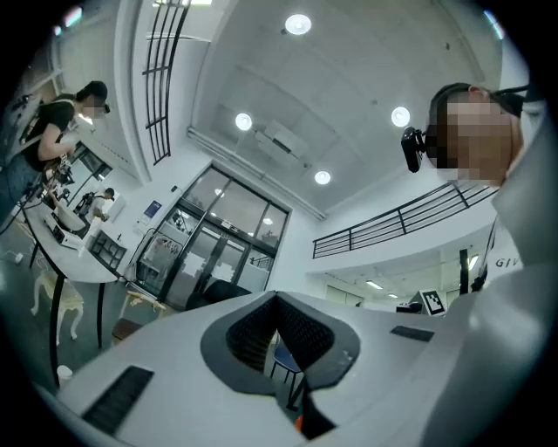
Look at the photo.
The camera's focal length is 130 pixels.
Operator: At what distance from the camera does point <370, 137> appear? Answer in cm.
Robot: 325.1 cm.
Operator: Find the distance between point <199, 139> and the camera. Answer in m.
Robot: 3.721 m.
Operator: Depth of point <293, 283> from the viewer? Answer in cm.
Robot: 398.3 cm.
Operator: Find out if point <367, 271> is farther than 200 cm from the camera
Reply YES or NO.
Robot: YES.
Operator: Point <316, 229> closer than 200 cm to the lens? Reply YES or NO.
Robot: NO.
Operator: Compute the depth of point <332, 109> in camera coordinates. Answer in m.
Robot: 3.091 m.
